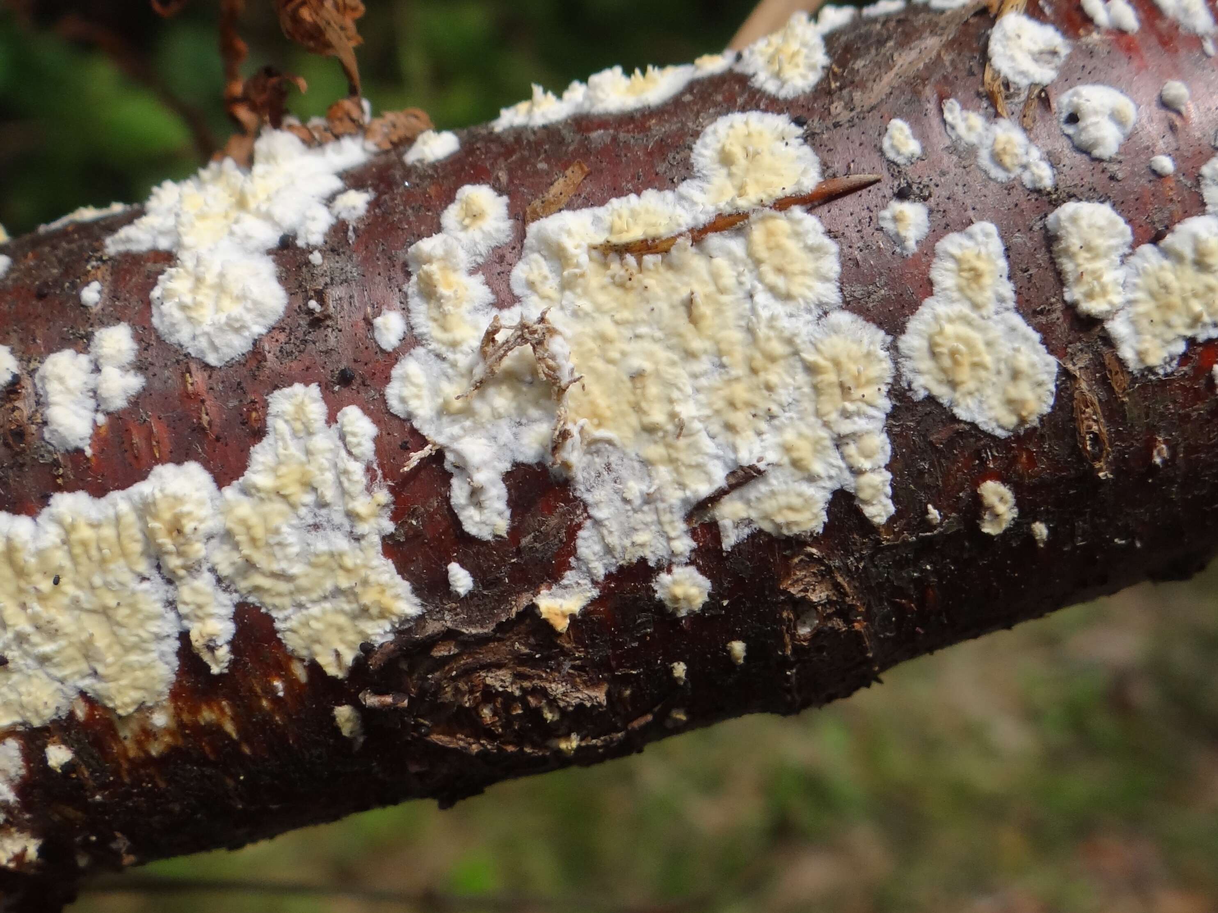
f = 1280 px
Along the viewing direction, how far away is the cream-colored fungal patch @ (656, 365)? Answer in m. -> about 0.113 m
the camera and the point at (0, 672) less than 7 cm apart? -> nope
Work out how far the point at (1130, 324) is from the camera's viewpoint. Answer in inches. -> about 4.5 in
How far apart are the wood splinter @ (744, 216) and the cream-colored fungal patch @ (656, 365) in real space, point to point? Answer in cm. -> about 1.5 cm
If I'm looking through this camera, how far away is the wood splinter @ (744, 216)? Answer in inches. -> about 4.5 in
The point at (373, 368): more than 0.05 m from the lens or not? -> yep
